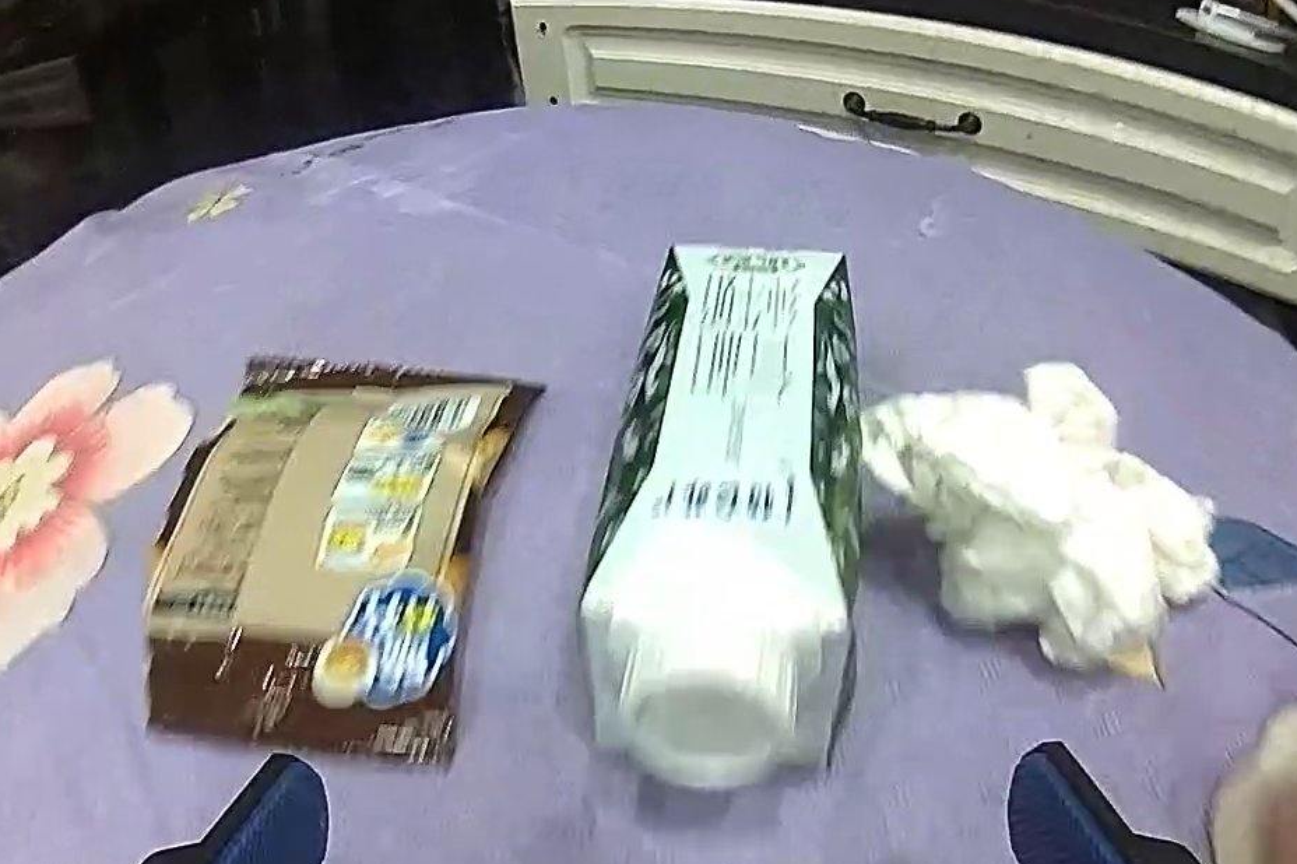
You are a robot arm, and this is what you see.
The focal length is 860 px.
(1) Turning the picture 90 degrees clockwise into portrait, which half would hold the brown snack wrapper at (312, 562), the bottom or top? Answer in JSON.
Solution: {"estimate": "top"}
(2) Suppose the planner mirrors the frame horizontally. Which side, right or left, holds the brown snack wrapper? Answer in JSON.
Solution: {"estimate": "right"}
